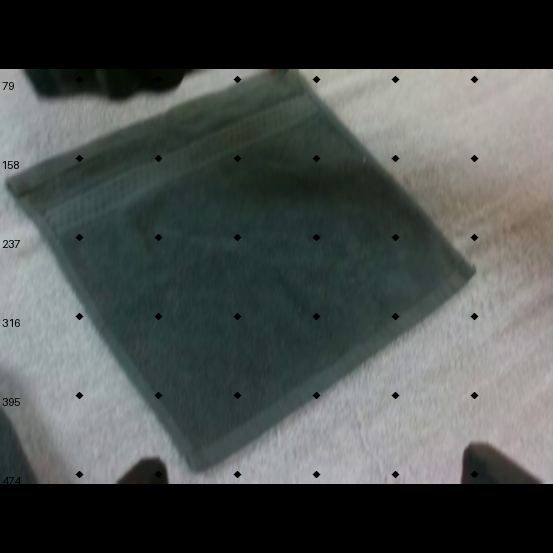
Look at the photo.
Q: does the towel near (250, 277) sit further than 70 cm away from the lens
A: No
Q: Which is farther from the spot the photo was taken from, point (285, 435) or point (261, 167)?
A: Point (261, 167)
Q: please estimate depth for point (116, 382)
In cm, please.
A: About 31.3 cm
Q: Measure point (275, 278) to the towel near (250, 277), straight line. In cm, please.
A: About 1.7 cm
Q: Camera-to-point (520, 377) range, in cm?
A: About 35.7 cm
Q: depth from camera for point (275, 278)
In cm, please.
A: About 35.6 cm
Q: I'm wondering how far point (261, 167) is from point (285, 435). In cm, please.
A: About 19.4 cm
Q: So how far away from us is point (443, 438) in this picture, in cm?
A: About 33.0 cm
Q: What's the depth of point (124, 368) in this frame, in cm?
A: About 31.7 cm
